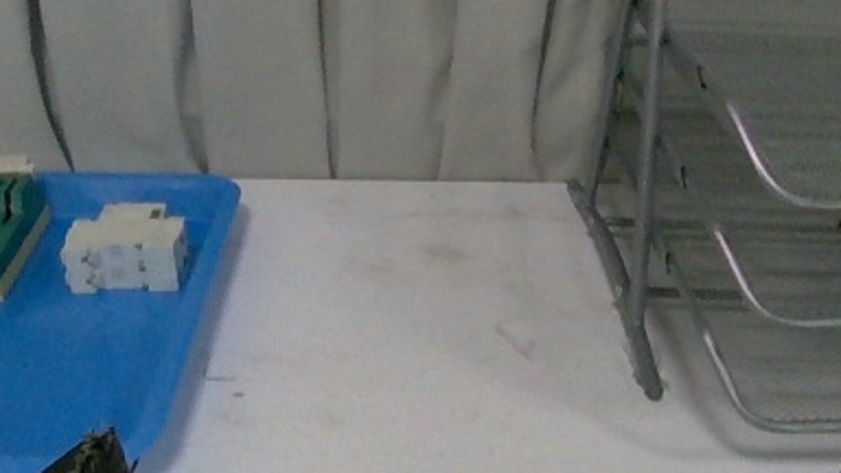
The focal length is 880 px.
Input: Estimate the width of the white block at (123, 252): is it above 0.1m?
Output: No
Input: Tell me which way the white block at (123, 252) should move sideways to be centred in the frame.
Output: Right
